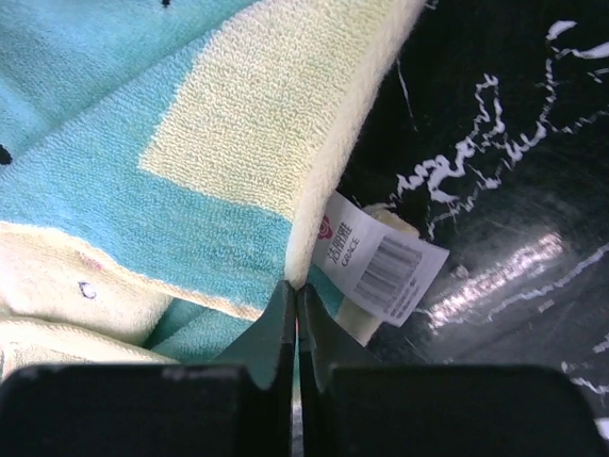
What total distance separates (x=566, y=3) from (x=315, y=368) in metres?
0.109

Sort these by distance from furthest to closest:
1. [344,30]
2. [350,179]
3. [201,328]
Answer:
[201,328] → [350,179] → [344,30]

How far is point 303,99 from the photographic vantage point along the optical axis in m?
0.128

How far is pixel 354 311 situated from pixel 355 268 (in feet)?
0.059

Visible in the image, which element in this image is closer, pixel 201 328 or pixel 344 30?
pixel 344 30

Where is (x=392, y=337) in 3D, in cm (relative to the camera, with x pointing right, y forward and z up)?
(3.4, 16.1, -4.2)

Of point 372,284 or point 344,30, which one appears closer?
point 344,30

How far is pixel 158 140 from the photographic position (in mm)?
142

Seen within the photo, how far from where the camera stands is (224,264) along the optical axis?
155 millimetres

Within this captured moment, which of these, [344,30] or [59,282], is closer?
[344,30]

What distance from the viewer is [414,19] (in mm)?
114

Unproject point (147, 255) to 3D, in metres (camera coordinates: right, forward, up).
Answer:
(-0.060, 0.158, -0.010)

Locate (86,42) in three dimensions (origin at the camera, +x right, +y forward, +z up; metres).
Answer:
(-0.075, 0.143, 0.064)

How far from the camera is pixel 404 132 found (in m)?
0.130

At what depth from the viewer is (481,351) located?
153 millimetres

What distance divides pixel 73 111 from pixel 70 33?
27 millimetres

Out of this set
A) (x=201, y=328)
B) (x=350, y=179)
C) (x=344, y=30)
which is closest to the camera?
(x=344, y=30)

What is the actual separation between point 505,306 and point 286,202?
0.274ft

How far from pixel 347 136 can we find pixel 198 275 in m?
0.077

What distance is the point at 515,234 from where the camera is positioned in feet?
0.435

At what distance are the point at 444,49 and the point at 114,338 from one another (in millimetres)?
176

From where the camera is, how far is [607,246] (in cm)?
12.6

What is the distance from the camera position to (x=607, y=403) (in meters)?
0.148
